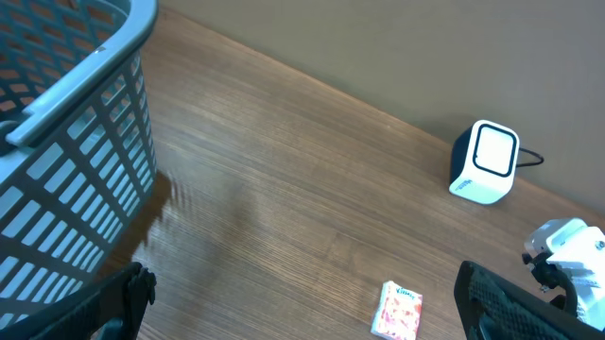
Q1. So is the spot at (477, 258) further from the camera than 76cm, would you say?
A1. nope

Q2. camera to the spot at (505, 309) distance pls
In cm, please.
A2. 7.1cm

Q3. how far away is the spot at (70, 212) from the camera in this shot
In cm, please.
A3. 25.4cm

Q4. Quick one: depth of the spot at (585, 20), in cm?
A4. 39.1cm

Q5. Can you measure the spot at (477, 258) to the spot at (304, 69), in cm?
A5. 47.5cm

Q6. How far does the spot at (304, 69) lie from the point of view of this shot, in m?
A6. 0.638m

